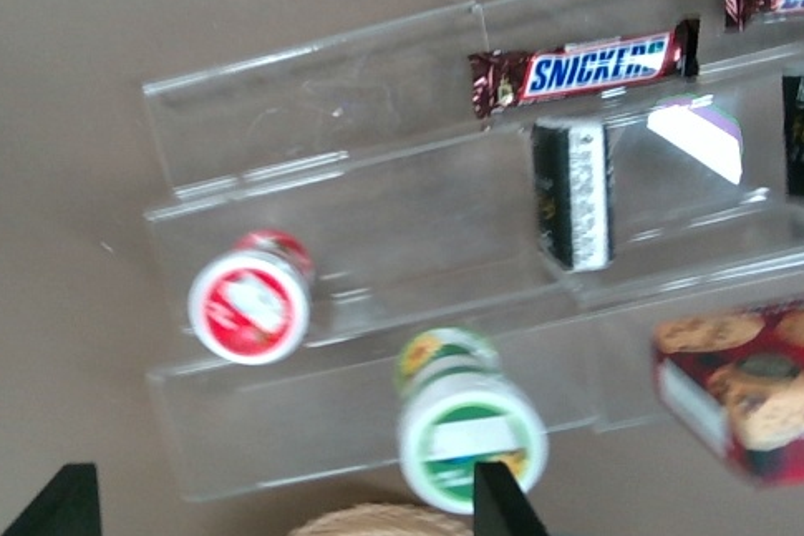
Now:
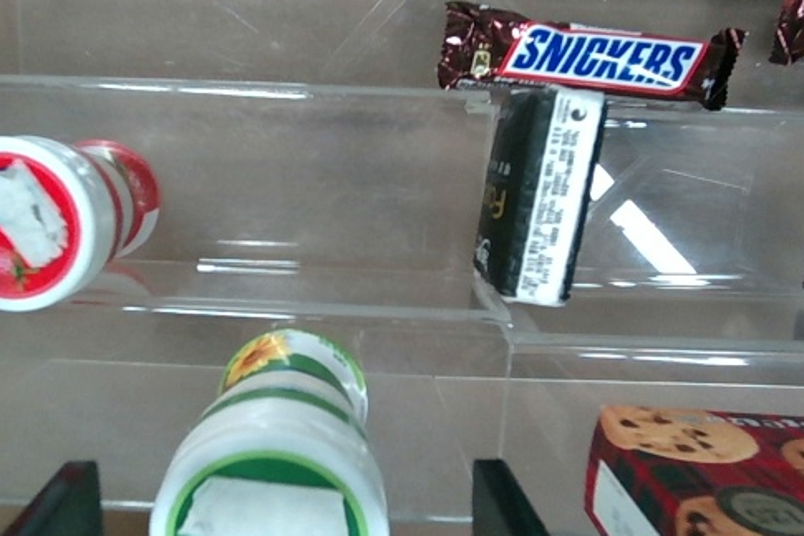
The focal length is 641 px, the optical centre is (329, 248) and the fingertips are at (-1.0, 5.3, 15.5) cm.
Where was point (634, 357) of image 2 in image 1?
[670, 288]
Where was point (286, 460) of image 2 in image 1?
[470, 406]
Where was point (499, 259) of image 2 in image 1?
[557, 247]
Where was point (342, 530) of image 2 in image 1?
[512, 436]
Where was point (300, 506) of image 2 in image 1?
[486, 429]
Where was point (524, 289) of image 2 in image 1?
[578, 263]
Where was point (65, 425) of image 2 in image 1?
[303, 426]
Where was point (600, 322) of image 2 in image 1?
[642, 266]
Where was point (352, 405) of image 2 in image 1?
[491, 367]
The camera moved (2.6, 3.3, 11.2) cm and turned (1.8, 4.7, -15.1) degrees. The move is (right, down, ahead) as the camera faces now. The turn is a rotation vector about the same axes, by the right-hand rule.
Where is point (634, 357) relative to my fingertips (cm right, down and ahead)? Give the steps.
Match in image 1: (670, 288)
Lens distortion: small
With the camera's turn undone = (670, 288) rotated by (-1.8, -4.7, 15.1) degrees = (583, 384)
Parallax in x = 583 - 634 = -51 px
Pixels from centre = 583 - 329 = 254 px
Depth = (focal length * move right - pixels from centre * move ahead) / parallax = (641 * 2.6 - 254 * 11.2) / (-51) = (1666.6 - 2844.8) / (-51) = -1178.2 / (-51) = 23.1 cm
Right of the camera = (x - centre x) * depth / focal length = (634 - 329) * 23.1 / 641 = 11.0 cm
Down from the camera = (y - centre y) * depth / focal length = (357 - 248) * 23.1 / 641 = 3.9 cm
Offset = (right, down, depth) - fingertips = (11.0, 3.9, 23.1) - (-1.0, 5.3, 15.5) = (12.0, -1.4, 7.6) cm
If I closed now, would that point be between the fingertips? no
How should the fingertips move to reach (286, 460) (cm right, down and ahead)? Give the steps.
Match in image 1: (470, 406)
Lens distortion: small
With the camera's turn undone = (470, 406) rotated by (-1.8, -4.7, 15.1) degrees = (369, 450)
Parallax in x = 369 - 286 = 83 px
Pixels from centre = 369 - 329 = 40 px
Depth = (focal length * move right - pixels from centre * move ahead) / parallax = (641 * 2.6 - 40 * 11.2) / 83 = (1666.6 - 448) / 83 = 1218.6 / 83 = 14.7 cm
Right of the camera = (x - centre x) * depth / focal length = (286 - 329) * 14.7 / 641 = -1.0 cm
Down from the camera = (y - centre y) * depth / focal length = (460 - 248) * 14.7 / 641 = 4.9 cm
Offset = (right, down, depth) - fingertips = (-1.0, 4.9, 14.7) - (-1.0, 5.3, 15.5) = (0.0, -0.4, -0.8) cm
If I closed now, would that point be between the fingertips? yes
